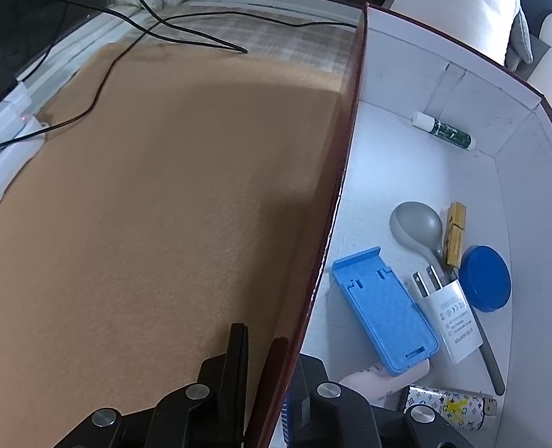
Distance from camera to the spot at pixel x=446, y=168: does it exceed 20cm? yes
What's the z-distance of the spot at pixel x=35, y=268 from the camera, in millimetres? 168mm
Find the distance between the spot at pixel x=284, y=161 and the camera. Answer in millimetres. 230mm
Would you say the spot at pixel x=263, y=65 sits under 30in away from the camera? yes
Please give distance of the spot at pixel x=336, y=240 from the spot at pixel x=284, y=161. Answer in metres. 0.074m
